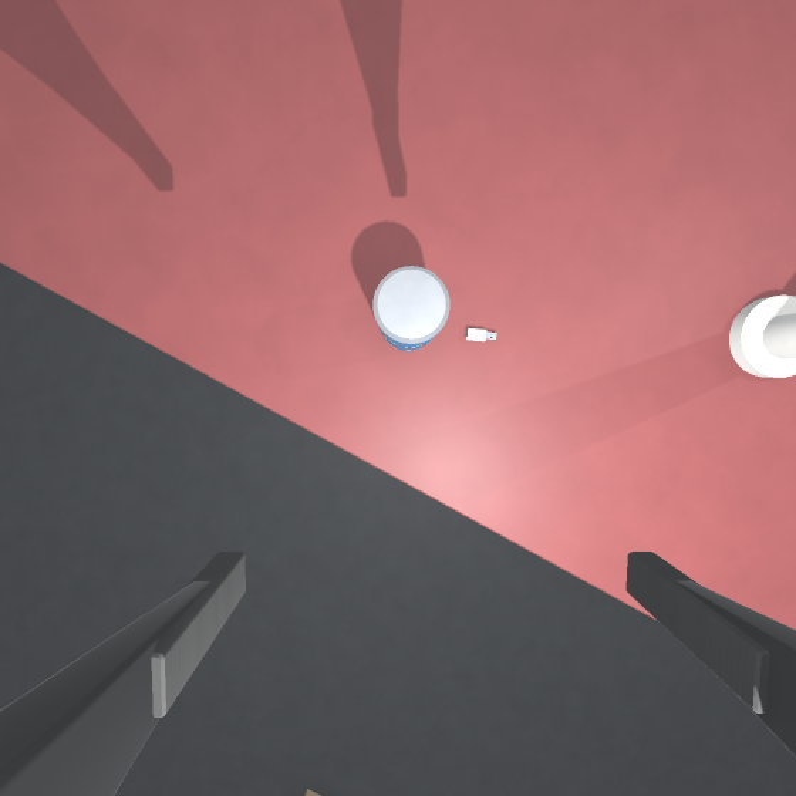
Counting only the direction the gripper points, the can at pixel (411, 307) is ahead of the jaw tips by 9.7 inches.
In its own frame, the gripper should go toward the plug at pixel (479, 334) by 3.4 inches right and 3.8 inches up.
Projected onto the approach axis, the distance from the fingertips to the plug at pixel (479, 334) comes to 14.0 inches.
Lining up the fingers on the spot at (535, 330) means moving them 6.0 inches right and 4.0 inches up.
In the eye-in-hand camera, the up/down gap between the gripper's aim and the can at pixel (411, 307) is 4.3 inches up.
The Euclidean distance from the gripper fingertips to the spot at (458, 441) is 14.7 inches.
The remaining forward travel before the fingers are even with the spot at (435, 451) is 14.4 inches.
